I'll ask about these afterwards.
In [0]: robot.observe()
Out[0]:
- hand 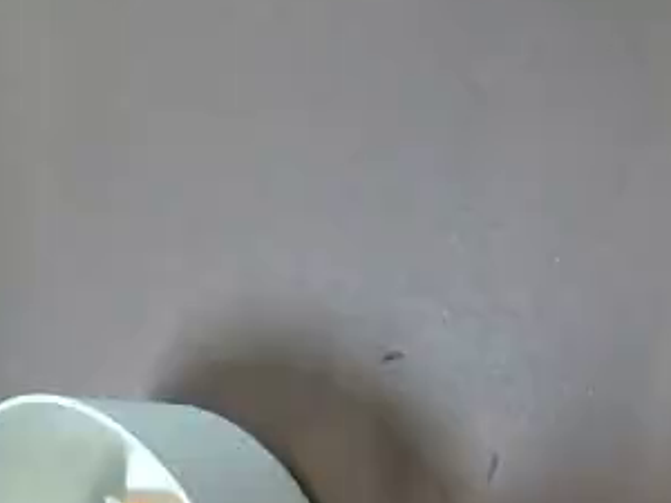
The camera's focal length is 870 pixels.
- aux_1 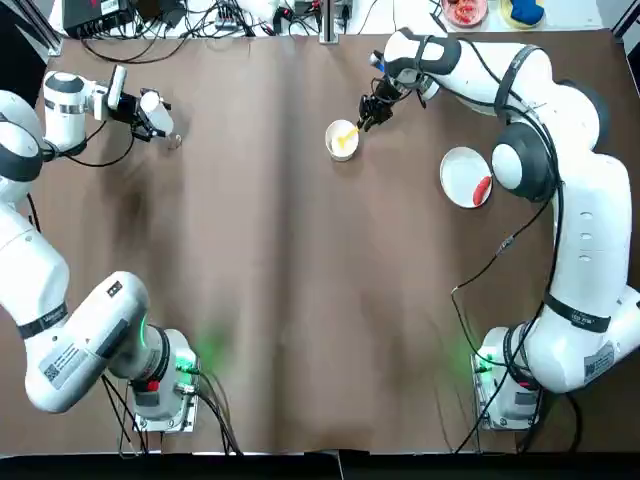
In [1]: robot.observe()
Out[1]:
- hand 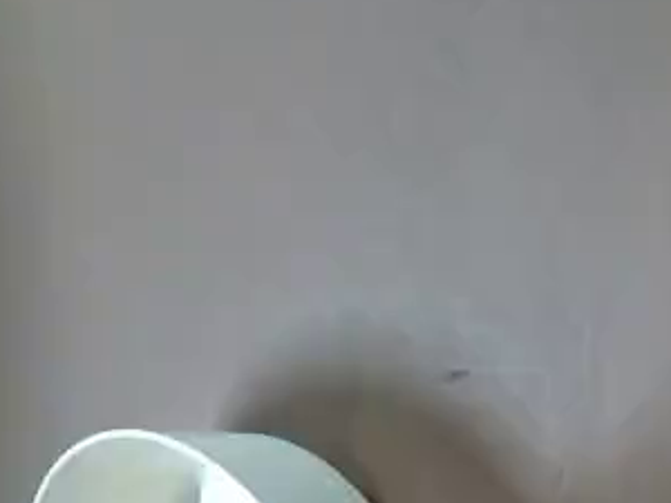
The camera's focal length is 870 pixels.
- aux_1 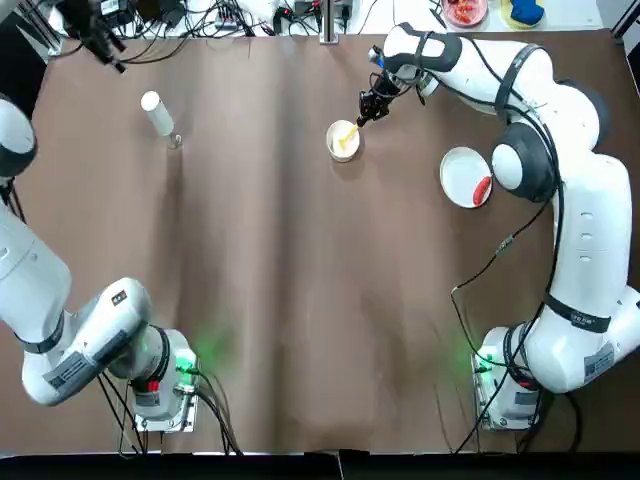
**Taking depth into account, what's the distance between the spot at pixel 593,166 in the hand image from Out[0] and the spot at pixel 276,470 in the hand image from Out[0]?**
10.0 centimeters

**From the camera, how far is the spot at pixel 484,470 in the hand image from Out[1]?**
19.5 centimeters

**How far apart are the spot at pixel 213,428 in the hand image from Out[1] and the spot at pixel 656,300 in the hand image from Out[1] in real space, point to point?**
13.2 centimeters

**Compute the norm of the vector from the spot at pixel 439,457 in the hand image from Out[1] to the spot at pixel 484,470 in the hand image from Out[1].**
1.2 centimeters

